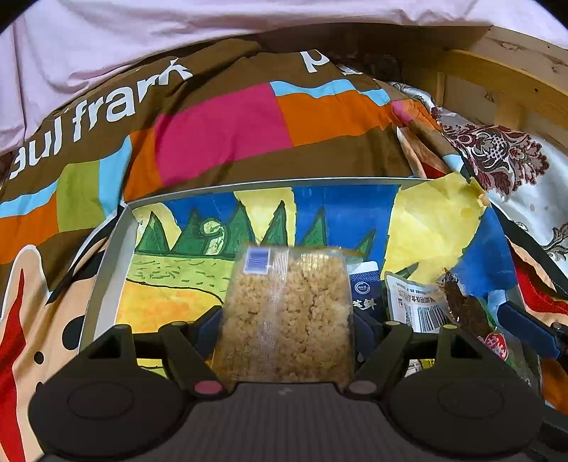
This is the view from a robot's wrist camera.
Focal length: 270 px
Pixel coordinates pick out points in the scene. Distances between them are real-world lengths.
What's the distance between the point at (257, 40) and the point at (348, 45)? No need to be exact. roughly 28 cm
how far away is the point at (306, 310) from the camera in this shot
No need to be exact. roughly 13 cm
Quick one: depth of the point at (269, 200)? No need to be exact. roughly 24 cm
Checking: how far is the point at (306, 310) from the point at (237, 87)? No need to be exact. roughly 26 cm
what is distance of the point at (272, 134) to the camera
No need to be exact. roughly 26 cm
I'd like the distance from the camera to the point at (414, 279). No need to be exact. roughly 19 cm
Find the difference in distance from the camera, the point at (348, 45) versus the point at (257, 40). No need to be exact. roughly 14 cm
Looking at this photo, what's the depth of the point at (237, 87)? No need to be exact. roughly 26 cm
